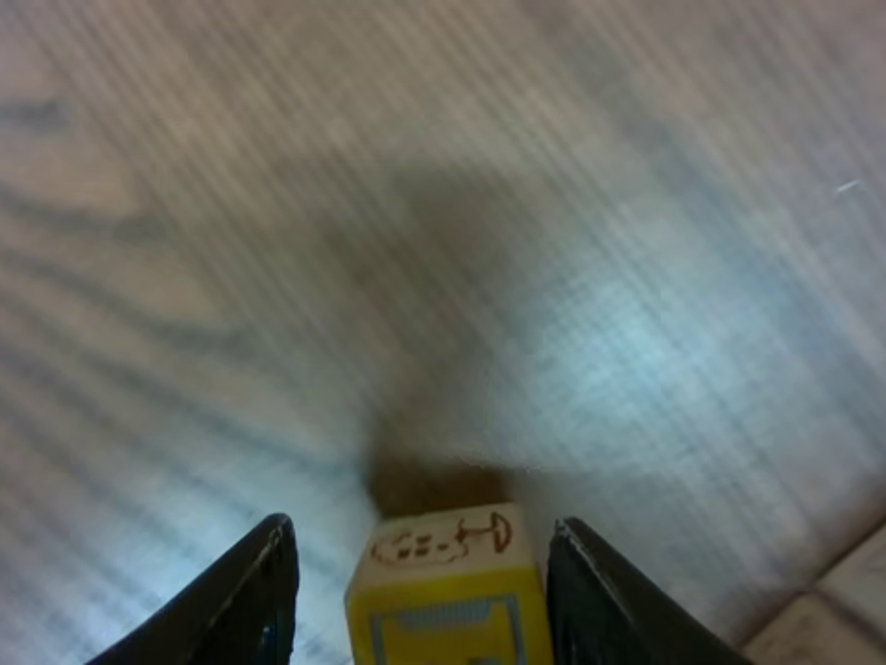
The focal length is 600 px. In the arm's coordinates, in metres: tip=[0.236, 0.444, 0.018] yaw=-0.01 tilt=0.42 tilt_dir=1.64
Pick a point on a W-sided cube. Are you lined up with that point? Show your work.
W-sided cube: at (447, 588)
Going straight down, the gripper lands at: (417, 549)
Error right in the picture ≈ 0.005 m
Error up in the picture ≈ -0.003 m
Picture right, in the arm's axes = (cos(yaw), sin(yaw)) = (cos(-0.01), sin(-0.01)) = (1.000, -0.010)
Picture up, in the arm's axes = (-sin(yaw), cos(yaw)) = (0.010, 1.000)
Move = error right * picture right + error up * picture up = 0.005 * (1.000, -0.010) + (-0.003) * (0.010, 1.000) = (0.005, -0.003) m
New position = tip + move = (0.236, 0.444) + (0.005, -0.003) = (0.241, 0.441) m
Length of the move = sqrt(0.005^2 + (-0.003)^2) = 0.006 m
Lined up (within 0.02 m)? 0.006 < 0.02, so yes
